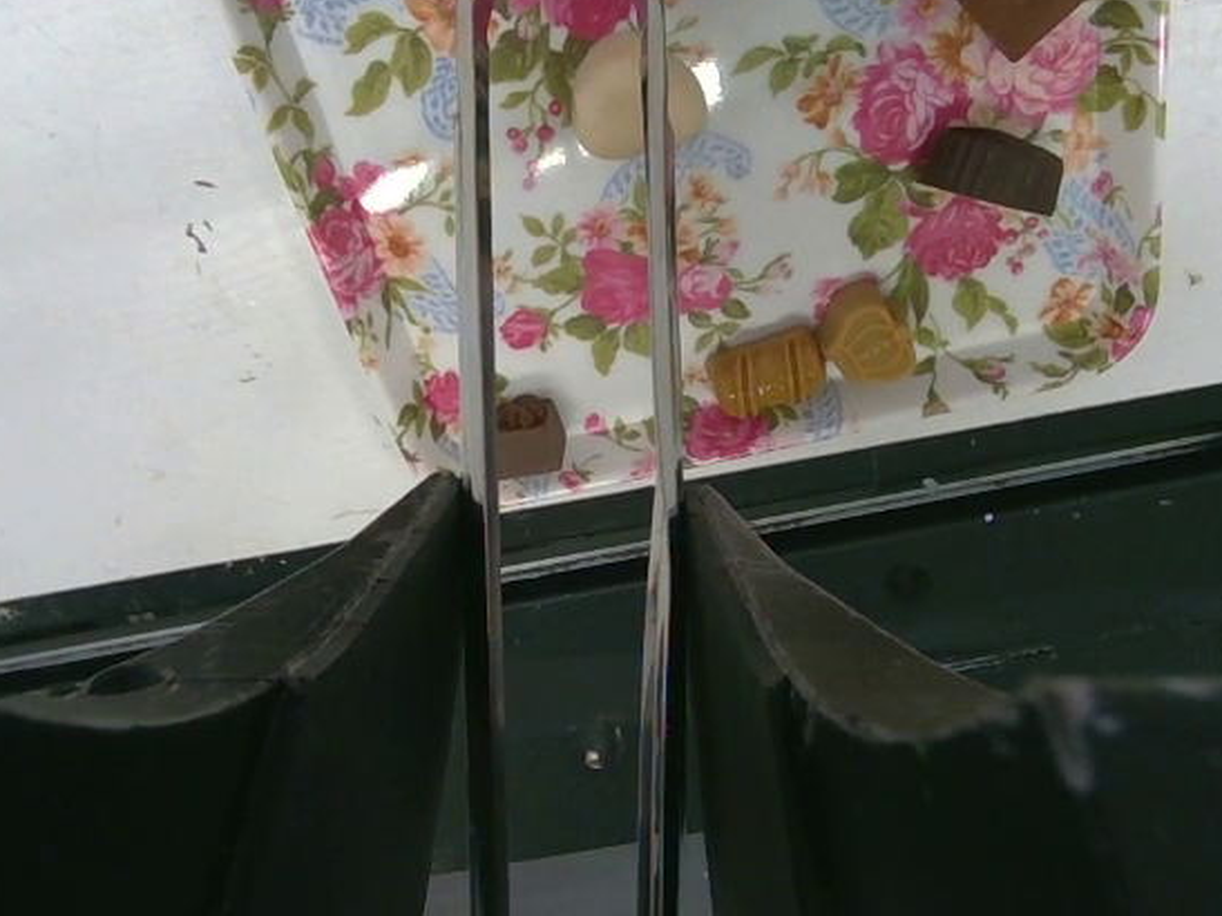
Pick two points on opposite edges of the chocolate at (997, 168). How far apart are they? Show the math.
Physical size ≈ 3.3 cm
Edges: (931, 150), (1059, 185)
Size in pixels = sqrt((1059 - 931)^2 + (185 - 150)^2) = 133 px
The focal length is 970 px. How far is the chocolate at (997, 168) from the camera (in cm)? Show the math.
Depth = focal length * physical size / size in pixels = 970 * 3.3 / 133 = 24.1 cm
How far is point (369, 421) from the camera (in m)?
0.295
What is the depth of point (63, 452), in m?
0.298
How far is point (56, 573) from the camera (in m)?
0.322
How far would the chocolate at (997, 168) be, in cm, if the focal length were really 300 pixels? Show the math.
Depth = focal length * physical size / size in pixels = 300 * 3.3 / 133 = 7.4 cm
